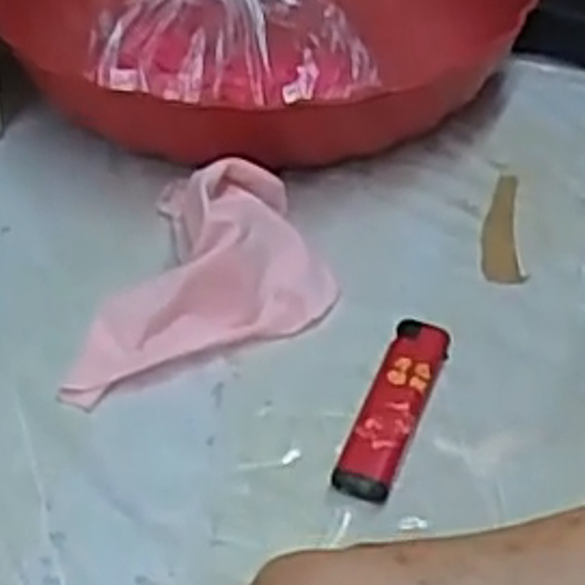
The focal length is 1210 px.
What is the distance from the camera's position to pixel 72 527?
364 mm

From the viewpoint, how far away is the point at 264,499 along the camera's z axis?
375mm

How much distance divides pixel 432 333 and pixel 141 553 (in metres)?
0.13

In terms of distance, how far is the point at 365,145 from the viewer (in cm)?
50.0

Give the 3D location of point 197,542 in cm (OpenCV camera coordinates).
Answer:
(-2.8, 7.5, 36.1)

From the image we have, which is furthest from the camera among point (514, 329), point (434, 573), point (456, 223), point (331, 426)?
point (456, 223)

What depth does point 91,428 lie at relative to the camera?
397mm

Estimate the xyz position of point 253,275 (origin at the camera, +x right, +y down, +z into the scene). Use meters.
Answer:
(-0.014, -0.006, 0.433)

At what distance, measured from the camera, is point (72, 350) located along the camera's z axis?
42.1 cm

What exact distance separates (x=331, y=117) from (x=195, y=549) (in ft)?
0.62

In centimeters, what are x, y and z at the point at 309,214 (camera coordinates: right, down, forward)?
(0.7, -3.2, 49.0)

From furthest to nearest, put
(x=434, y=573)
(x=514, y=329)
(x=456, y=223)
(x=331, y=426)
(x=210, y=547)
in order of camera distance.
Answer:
(x=456, y=223), (x=514, y=329), (x=331, y=426), (x=210, y=547), (x=434, y=573)

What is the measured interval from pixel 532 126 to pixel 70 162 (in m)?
0.21

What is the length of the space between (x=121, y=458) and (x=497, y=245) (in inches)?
7.03

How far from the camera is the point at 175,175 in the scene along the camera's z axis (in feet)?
1.65

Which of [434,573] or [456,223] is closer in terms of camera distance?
[434,573]

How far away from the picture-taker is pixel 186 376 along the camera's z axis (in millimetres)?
413

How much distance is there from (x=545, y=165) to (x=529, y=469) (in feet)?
0.59

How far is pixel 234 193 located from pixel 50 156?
10.9 cm

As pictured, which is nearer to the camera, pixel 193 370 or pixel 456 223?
pixel 193 370

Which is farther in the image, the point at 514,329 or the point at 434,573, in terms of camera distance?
the point at 514,329

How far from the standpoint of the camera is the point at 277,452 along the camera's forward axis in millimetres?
389

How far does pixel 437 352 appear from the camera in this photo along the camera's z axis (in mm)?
418
